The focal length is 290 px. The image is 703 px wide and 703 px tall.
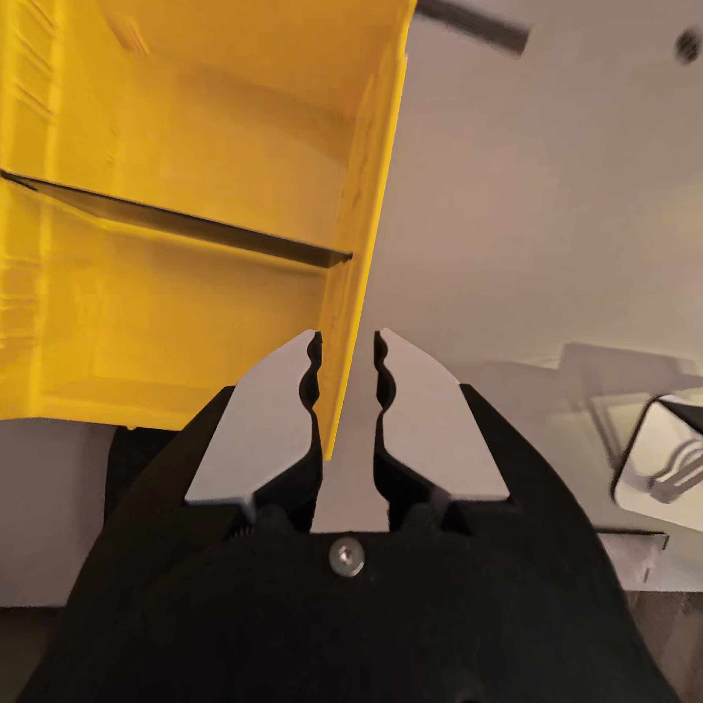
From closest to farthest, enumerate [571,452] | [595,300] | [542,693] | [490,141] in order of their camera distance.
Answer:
[542,693] < [490,141] < [595,300] < [571,452]

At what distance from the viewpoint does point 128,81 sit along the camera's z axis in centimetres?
22.6

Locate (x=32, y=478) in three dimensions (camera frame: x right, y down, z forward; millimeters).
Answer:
(-277, 110, 257)

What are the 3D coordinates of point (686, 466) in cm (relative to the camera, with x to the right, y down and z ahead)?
(42.5, 14.6, 37.4)

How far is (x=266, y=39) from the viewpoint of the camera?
0.666ft

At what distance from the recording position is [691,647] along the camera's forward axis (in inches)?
56.62

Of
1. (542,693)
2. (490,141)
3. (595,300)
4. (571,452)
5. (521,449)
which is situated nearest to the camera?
(542,693)

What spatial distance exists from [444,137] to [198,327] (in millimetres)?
290

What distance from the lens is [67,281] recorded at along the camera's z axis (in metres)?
0.212

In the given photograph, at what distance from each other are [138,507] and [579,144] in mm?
448

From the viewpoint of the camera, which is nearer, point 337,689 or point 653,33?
point 337,689

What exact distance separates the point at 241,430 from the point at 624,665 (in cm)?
8.1

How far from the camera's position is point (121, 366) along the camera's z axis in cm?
25.3

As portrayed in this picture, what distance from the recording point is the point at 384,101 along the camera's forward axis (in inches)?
7.15

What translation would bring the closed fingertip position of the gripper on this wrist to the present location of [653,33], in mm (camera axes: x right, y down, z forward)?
(315, -323, 161)

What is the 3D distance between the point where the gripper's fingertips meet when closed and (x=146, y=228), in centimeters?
21.5

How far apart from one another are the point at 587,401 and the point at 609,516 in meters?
0.193

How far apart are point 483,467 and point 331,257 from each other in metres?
0.185

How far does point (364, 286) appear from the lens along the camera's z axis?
181mm

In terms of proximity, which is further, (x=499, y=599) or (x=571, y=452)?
(x=571, y=452)

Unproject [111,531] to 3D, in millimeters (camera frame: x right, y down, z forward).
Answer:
(-47, 35, 57)

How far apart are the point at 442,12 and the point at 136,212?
0.316 m

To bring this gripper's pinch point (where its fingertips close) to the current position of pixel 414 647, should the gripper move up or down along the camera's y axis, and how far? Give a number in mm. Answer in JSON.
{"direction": "down", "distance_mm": 48}

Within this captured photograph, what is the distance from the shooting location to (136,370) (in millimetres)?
256

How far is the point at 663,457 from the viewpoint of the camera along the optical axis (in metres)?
0.409

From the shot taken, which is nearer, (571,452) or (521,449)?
(521,449)

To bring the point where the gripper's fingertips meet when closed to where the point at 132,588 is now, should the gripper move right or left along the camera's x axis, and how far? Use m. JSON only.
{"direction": "left", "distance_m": 0.035}
